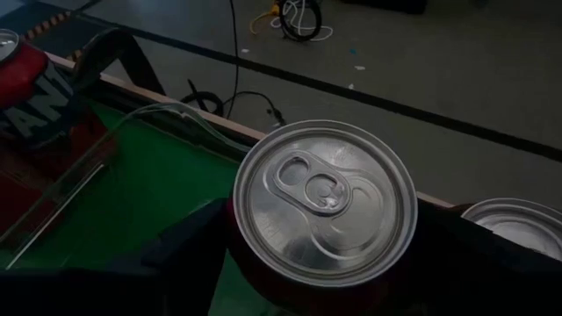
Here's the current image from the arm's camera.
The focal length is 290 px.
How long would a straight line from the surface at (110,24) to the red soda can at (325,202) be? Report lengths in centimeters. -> About 269 centimeters, straight-line.
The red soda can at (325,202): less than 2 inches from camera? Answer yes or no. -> no
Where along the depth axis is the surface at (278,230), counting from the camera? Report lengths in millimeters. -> I'd say 86 millimeters.
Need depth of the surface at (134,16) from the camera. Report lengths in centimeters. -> I'd say 221 centimeters.
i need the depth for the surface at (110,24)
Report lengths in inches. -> Maybe 85 inches.
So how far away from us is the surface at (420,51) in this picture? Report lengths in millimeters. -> Roughly 1722 millimeters from the viewpoint.
